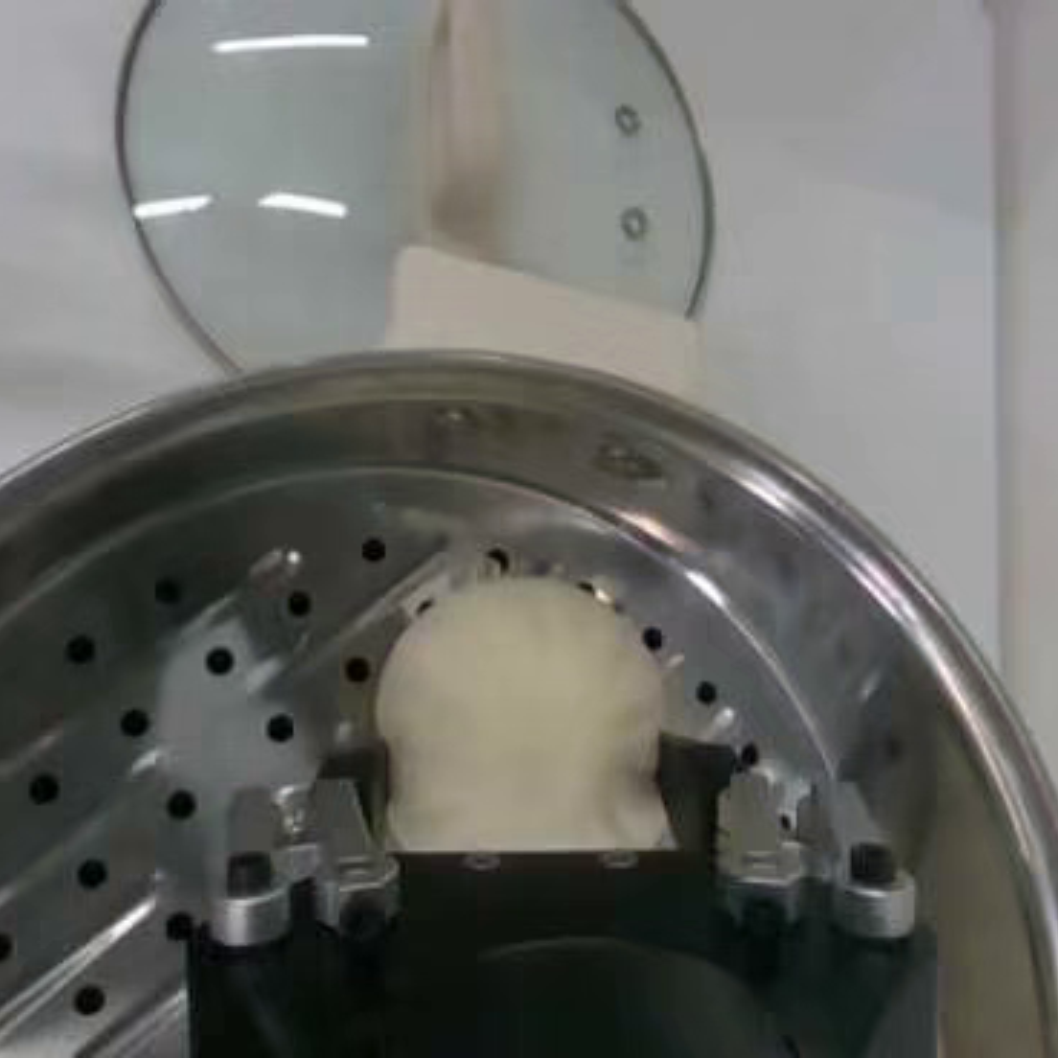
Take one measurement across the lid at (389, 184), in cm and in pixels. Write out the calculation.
Real span ≈ 28.2 cm
Edges: (127, 184), (705, 184)
Span in pixels = 705 - 127 = 578 px
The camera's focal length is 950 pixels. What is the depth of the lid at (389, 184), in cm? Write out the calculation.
Depth = focal length * real span / span in pixels = 950 * 28.2 / 578 = 46.3 cm
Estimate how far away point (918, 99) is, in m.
0.549
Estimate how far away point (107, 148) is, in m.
0.412
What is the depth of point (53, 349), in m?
0.391
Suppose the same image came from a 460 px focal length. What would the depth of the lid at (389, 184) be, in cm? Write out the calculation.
Depth = focal length * real span / span in pixels = 460 * 28.2 / 578 = 22.4 cm
